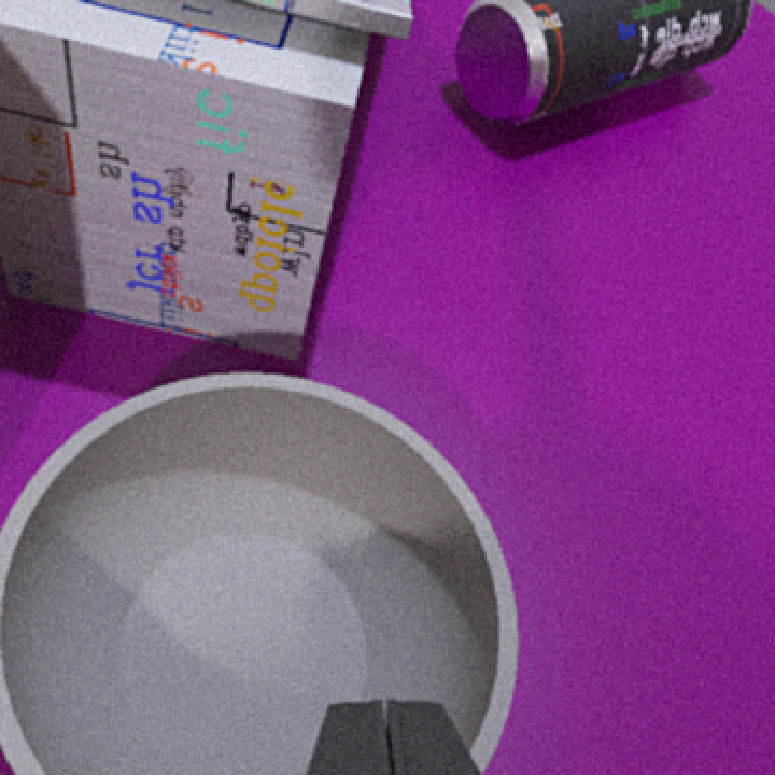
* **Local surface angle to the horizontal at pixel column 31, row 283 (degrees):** 90
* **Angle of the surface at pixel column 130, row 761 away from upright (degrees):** 51
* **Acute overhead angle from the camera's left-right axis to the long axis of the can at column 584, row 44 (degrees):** 34
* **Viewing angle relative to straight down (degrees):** 36
